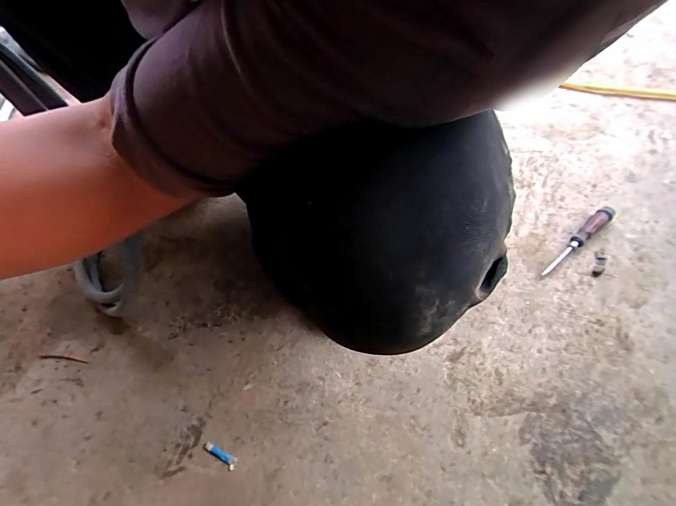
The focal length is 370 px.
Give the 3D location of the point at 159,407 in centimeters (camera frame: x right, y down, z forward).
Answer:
(-23.7, 20.5, 49.6)

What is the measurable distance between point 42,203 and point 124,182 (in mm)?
43

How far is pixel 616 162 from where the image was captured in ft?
2.287

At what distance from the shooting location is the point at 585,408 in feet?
1.495

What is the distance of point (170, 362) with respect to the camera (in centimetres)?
53.8

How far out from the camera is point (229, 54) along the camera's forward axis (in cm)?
16.4

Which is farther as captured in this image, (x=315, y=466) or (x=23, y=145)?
(x=315, y=466)

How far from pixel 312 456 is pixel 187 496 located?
147 mm

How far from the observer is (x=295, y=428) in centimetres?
46.8

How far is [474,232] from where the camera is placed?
0.546ft

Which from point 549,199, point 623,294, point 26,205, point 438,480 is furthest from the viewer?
point 549,199

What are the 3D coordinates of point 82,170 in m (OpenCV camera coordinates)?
(-0.148, -0.048, 0.217)

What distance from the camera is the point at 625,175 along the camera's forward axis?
673mm

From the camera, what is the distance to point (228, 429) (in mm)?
473

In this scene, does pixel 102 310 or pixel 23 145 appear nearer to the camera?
pixel 23 145

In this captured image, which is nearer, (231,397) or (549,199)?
(231,397)

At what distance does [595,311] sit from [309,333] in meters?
0.406

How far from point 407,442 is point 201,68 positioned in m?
0.440

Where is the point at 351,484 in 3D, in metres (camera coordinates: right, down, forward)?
(0.015, 0.264, 0.427)

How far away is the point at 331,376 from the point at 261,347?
110mm

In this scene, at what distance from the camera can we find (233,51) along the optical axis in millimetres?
162

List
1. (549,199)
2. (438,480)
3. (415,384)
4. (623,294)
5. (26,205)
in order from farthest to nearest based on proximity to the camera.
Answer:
(549,199) > (623,294) > (415,384) > (438,480) > (26,205)

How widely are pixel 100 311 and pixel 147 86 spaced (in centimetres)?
50.3
